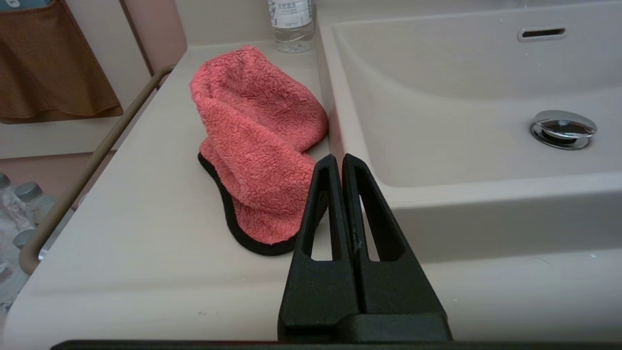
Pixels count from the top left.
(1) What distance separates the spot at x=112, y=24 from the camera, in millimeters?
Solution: Roughly 509mm from the viewpoint.
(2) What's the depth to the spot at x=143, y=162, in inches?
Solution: It's about 12.0in away.
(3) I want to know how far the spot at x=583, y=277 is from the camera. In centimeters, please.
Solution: Approximately 18.3cm.
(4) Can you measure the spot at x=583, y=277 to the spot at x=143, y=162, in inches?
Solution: Around 13.8in.
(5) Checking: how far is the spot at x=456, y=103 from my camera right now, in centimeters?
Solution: That's 45.4cm.
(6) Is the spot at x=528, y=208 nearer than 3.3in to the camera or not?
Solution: No
